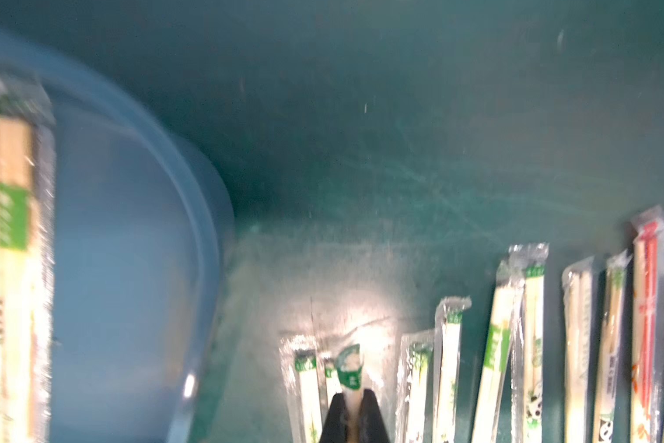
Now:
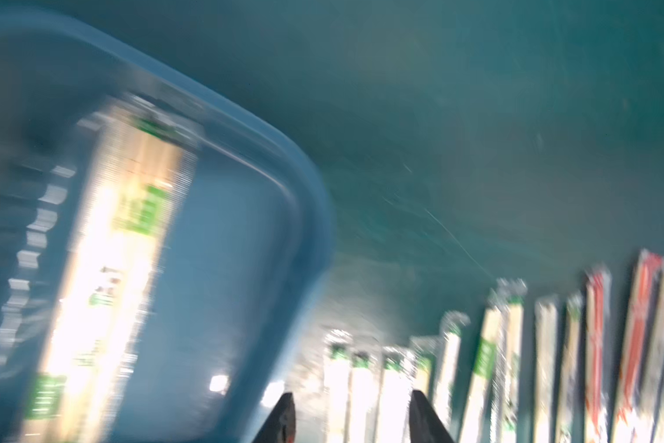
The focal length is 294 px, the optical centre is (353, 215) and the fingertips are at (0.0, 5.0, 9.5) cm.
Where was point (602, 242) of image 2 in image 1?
[655, 177]
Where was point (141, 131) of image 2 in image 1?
out of view
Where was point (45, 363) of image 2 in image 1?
out of view
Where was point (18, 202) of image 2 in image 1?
out of view
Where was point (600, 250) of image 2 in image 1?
[653, 189]
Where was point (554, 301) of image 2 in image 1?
[589, 266]
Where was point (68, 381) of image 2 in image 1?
out of view
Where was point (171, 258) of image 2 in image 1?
[61, 274]
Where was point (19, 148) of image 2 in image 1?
out of view
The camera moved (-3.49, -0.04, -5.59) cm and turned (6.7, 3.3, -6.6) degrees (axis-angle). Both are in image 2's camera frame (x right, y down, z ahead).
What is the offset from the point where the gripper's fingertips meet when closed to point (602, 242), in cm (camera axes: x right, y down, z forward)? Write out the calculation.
Same point in image 1: (655, 177)
Lens distortion: small
Corrected for the turn = (655, 177) rotated by (-6.7, -3.3, 6.6) degrees = (622, 245)
Disparity in x = 622 - 602 = 20 px
Pixels from centre = 622 - 353 = 269 px
Depth = (focal length * move right - pixels from centre * move ahead) / disparity = (294 * (-3.49) - 269 * (-5.59)) / 20 = (-1026.06 - (-1503.71)) / 20 = 477.65 / 20 = 23.9 cm
Right of the camera ~ 20.3 cm
Down from the camera ~ 2.0 cm
From the fingertips = (right, down, depth) - fingertips = (20.3, 2.0, 23.9) - (0.0, 5.0, 9.5) = (20.3, -3.0, 14.4) cm
Between the fingers? no
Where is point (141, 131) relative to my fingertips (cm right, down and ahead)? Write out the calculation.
Same point in image 1: out of view, so can't triangulate
Estimated depth ~ 16.9 cm
Right of the camera ~ -12.2 cm
Down from the camera ~ -4.6 cm
From the fingertips = (right, down, depth) - fingertips = (-12.2, -4.6, 16.9) - (0.0, 5.0, 9.5) = (-12.2, -9.6, 7.4) cm
Between the fingers? no
